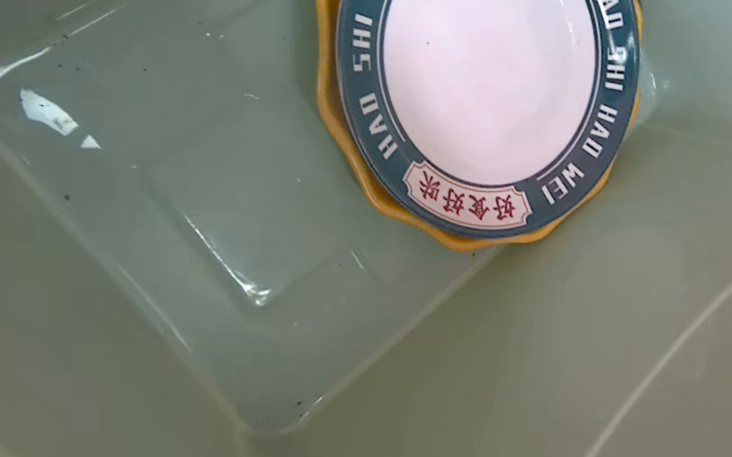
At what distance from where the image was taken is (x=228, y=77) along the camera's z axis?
0.30 meters

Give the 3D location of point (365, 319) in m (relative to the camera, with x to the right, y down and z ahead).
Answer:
(0.003, 0.044, 0.345)

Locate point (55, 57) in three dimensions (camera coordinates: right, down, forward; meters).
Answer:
(-0.118, -0.066, 0.285)

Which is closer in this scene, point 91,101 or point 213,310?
point 91,101

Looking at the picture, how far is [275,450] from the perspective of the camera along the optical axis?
33.7cm

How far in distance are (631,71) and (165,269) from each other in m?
0.26

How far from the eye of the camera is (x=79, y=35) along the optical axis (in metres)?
0.29

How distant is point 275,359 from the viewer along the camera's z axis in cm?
33.7

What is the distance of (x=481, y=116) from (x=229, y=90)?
12.0 centimetres

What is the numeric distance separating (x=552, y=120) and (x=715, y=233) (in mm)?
108

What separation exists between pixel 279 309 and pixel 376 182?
0.08 meters

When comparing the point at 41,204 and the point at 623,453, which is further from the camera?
the point at 41,204

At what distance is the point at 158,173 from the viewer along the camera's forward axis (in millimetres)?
304

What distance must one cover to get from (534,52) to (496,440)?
0.19 metres

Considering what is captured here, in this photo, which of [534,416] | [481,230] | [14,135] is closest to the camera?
[534,416]

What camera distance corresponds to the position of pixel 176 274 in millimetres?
316

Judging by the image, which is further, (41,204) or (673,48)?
(673,48)

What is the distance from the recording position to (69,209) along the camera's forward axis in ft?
0.98

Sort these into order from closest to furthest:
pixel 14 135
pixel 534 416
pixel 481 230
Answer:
1. pixel 534 416
2. pixel 14 135
3. pixel 481 230

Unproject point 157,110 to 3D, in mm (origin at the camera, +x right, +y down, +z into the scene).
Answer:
(-85, -50, 299)

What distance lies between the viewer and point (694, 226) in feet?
0.91

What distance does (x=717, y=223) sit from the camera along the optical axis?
0.27m

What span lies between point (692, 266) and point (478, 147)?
0.12 metres
